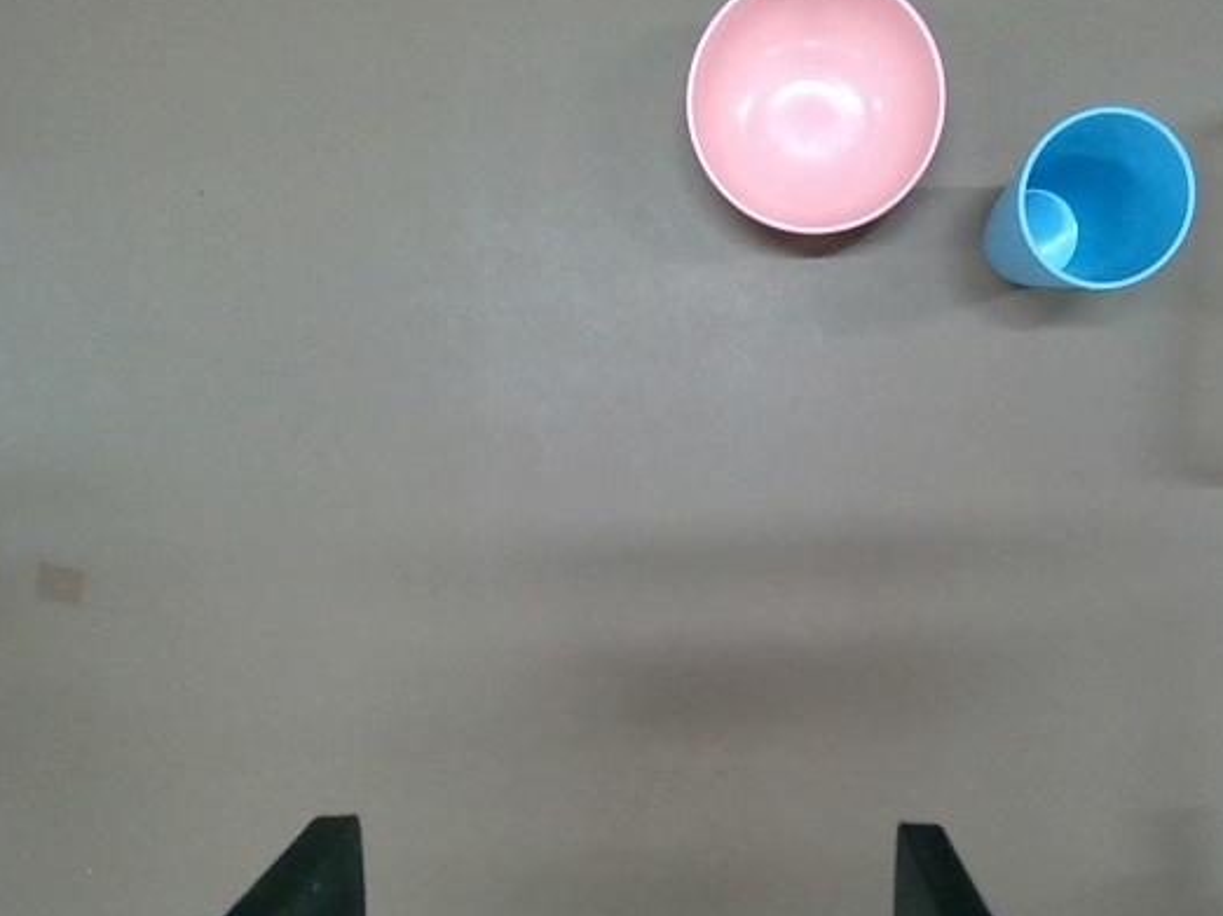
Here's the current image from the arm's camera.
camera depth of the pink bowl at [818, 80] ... 0.51 metres
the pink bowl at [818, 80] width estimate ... 0.13 metres
